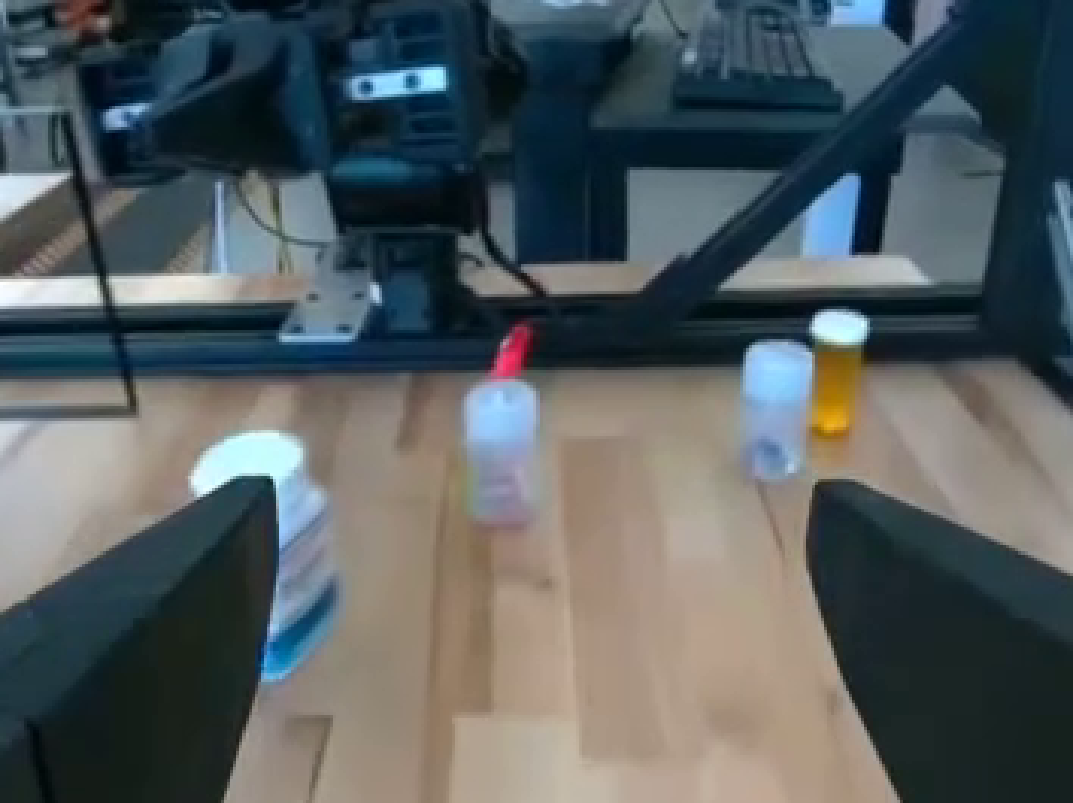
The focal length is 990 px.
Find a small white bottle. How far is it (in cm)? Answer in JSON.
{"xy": [774, 389], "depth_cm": 45.9}
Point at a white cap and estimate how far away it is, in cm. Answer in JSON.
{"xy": [844, 325], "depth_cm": 49.5}
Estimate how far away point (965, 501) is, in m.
0.451
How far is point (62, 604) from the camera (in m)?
0.074
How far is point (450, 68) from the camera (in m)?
0.383
